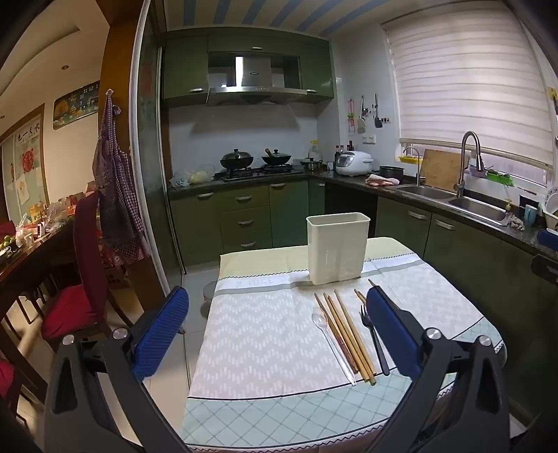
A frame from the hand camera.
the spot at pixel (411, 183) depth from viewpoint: 5 feet
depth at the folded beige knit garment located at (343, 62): Folded beige knit garment not found
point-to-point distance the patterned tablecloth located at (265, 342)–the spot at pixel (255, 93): 7 feet
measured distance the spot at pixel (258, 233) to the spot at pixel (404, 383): 6 feet
